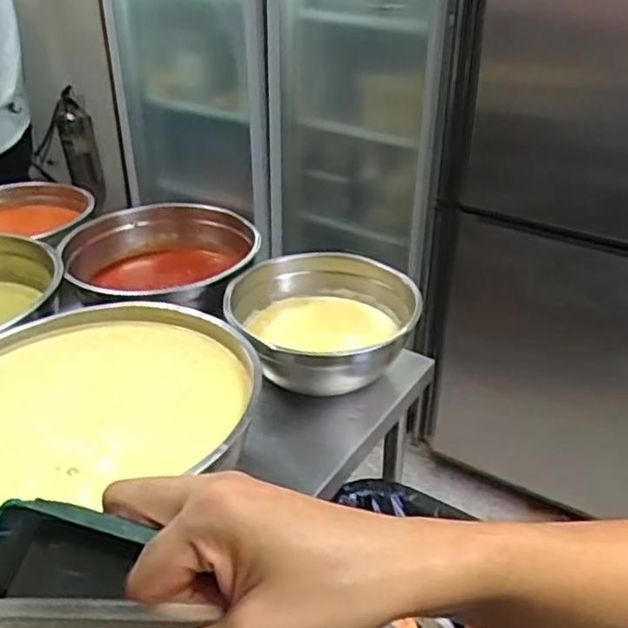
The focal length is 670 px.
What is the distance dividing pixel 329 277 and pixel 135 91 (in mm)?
1305

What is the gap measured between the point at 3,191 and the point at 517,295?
116.1 centimetres

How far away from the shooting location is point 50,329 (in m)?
0.934

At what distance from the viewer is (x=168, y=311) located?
37.43 inches

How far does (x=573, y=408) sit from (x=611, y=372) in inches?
6.20

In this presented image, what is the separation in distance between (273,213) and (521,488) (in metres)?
1.093

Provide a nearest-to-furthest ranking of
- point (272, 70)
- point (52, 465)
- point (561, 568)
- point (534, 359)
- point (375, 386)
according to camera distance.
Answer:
point (561, 568) → point (52, 465) → point (375, 386) → point (534, 359) → point (272, 70)

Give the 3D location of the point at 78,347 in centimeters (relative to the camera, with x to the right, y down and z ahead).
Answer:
(-31.3, 4.4, 90.4)

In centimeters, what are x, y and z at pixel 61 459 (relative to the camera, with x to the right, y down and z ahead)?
(-26.9, 15.5, 73.0)

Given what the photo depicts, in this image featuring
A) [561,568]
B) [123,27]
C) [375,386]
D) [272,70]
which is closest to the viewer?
[561,568]

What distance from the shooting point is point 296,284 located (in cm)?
113.9

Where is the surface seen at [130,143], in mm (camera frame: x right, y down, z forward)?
(-635, -592, 2311)

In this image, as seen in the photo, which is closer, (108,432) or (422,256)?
(108,432)

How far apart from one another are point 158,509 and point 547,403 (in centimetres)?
155.4

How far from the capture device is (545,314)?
153.3 cm

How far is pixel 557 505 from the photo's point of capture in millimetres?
1794

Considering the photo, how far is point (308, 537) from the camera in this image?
0.956 feet

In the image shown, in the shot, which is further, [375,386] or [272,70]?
[272,70]

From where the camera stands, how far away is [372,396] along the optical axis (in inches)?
40.63

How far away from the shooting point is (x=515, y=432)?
1.774 metres

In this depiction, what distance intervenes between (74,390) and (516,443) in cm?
129.5

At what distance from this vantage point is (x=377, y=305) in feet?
3.699

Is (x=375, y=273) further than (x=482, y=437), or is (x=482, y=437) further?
(x=482, y=437)
